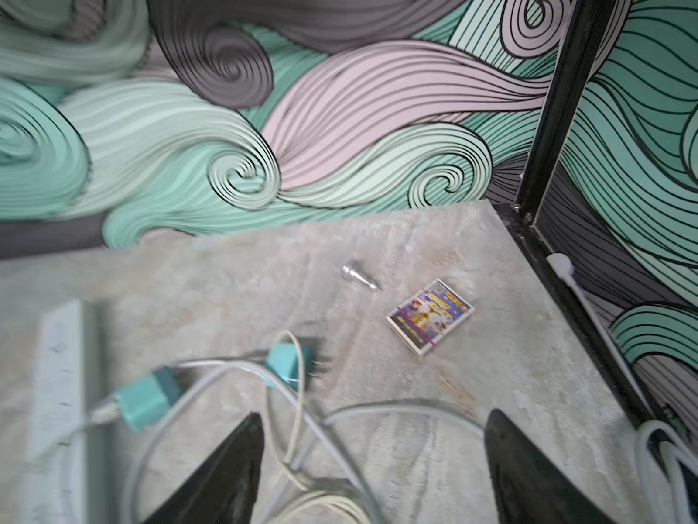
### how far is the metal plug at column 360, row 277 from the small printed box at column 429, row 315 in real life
roughly 106 millimetres

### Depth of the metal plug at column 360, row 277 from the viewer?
roughly 406 millimetres

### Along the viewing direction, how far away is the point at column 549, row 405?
roughly 279 millimetres

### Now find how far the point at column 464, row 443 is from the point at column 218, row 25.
roughly 515 millimetres

